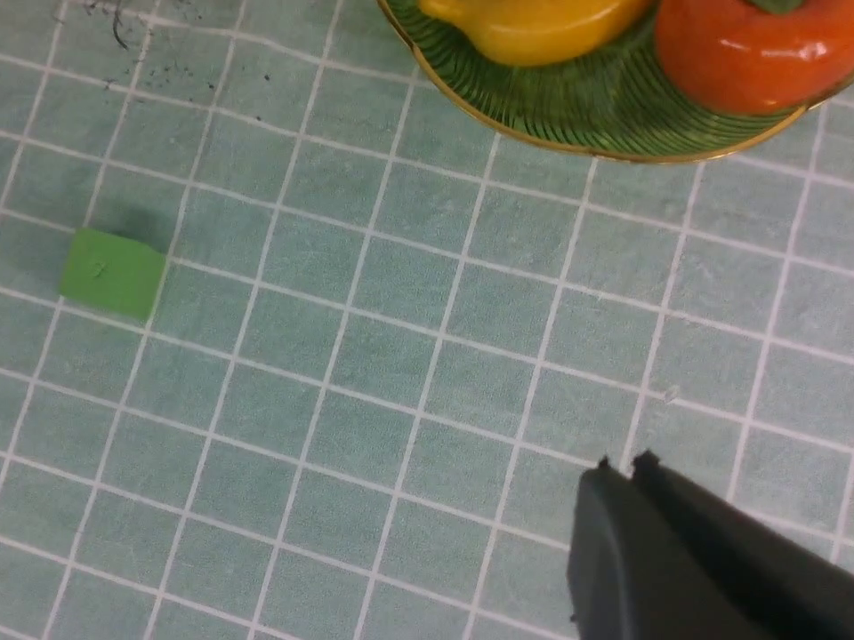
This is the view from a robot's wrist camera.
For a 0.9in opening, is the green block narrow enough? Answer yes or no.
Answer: no
